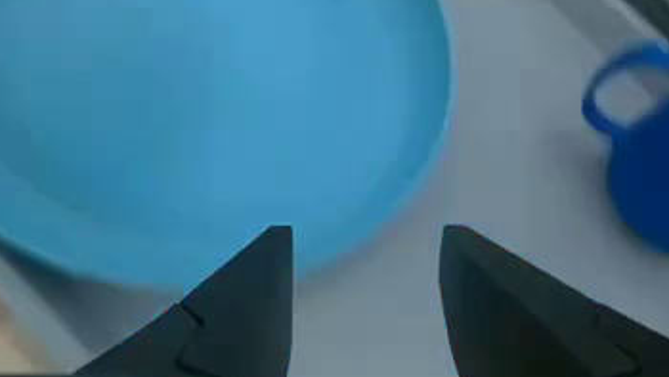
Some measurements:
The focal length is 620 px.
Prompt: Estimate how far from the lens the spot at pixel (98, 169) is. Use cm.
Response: 26.0 cm

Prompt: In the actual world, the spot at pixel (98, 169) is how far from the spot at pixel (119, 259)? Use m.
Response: 0.047 m

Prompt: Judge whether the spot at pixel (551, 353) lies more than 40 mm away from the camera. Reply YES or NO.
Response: YES

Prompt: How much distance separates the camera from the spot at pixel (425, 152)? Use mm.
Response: 280 mm

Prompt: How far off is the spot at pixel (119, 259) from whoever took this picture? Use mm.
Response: 235 mm

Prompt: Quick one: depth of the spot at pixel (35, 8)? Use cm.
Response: 28.0 cm

